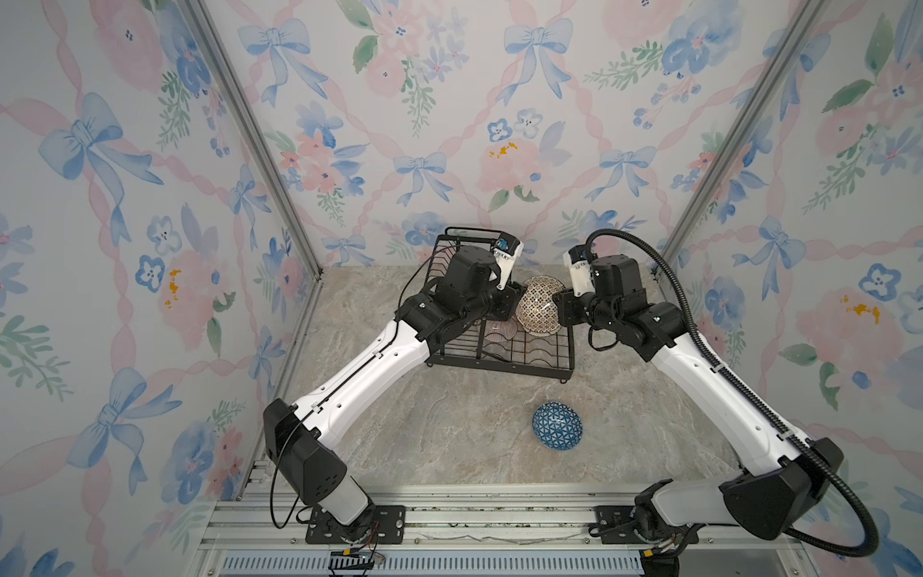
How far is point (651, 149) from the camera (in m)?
0.950
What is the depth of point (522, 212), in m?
1.095
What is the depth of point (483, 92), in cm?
85.2
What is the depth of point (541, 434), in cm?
86.3
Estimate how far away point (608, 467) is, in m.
0.832
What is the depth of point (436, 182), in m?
1.022
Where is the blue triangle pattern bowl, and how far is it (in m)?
(556, 424), 0.885 m
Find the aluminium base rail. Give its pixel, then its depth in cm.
(528, 530), 75.9 cm
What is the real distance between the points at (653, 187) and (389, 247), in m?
0.823
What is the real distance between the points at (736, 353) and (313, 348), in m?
1.143
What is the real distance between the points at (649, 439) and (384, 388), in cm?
71.4
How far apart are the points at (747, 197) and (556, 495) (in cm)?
86.0
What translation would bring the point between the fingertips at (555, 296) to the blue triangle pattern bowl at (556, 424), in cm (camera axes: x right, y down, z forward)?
3.2, 31.3, 11.4
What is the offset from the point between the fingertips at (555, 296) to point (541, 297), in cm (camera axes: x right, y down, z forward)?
-2.9, 0.2, 0.7
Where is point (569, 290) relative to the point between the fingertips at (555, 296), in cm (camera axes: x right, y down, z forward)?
0.3, -0.9, -9.9
